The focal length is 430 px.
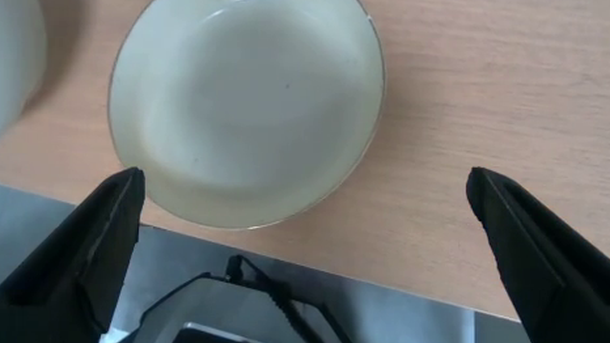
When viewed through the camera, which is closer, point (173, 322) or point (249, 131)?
point (249, 131)

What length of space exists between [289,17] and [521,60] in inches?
4.70

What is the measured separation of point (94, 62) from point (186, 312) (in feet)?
2.299

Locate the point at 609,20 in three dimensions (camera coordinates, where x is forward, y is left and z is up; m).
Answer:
(0.211, -0.142, 0.071)

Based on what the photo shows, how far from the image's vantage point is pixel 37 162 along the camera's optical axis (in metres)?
0.255

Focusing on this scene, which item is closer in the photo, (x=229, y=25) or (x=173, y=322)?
(x=229, y=25)

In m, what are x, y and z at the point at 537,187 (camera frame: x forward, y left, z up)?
(0.207, -0.109, -0.008)

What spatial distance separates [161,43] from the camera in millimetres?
237

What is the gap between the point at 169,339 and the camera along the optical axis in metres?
0.815

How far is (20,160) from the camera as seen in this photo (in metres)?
0.257

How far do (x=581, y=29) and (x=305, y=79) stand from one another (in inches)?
5.29

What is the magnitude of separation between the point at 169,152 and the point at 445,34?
0.160 meters

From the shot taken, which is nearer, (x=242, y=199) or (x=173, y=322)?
(x=242, y=199)

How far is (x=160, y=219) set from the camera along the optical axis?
23.7cm

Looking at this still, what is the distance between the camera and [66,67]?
263 mm

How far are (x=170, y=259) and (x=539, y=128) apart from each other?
0.975 metres

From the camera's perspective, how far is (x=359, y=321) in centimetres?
95.1

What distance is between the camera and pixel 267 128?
239 millimetres

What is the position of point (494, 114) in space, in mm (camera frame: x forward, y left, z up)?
(214, -92, 27)

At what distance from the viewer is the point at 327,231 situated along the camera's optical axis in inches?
8.73
